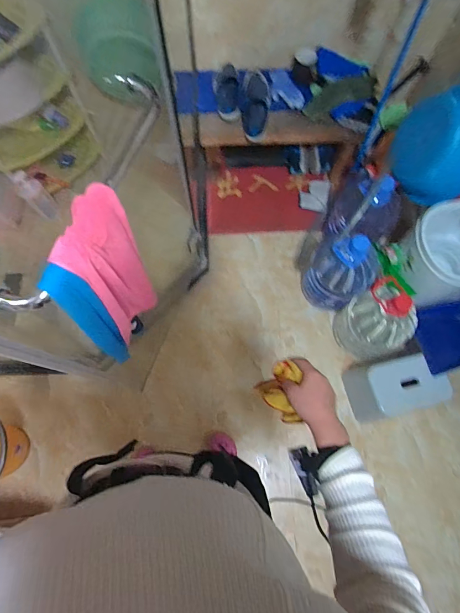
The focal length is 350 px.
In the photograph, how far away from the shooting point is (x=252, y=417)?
4.631 feet

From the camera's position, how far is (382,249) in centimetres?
132.1

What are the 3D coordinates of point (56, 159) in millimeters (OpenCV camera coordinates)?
(-782, -660, 1593)

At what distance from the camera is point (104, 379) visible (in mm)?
1421

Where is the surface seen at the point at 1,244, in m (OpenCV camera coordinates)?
(-1.064, -0.290, 1.653)

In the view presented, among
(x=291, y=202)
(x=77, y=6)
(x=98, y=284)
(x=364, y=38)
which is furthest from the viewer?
(x=291, y=202)

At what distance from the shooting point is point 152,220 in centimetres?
158.2

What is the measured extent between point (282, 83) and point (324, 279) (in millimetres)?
800

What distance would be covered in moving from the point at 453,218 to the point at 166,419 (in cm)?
137.5

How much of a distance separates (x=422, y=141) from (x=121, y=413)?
1.50 m

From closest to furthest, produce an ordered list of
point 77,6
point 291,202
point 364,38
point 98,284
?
point 98,284, point 77,6, point 364,38, point 291,202

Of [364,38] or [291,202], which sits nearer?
[364,38]

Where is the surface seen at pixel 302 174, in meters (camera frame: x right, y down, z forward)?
(0.352, -0.638, 1.716)

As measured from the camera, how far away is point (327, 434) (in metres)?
0.52

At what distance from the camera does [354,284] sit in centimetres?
128.9

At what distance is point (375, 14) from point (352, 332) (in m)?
1.18

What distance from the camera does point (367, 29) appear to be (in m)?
1.35

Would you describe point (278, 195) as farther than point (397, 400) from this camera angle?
Yes

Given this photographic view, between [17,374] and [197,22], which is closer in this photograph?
[197,22]

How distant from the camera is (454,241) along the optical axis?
137.9cm

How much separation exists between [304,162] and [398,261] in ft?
2.20

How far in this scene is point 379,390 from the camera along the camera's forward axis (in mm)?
1297

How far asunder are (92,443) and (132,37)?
152.5cm
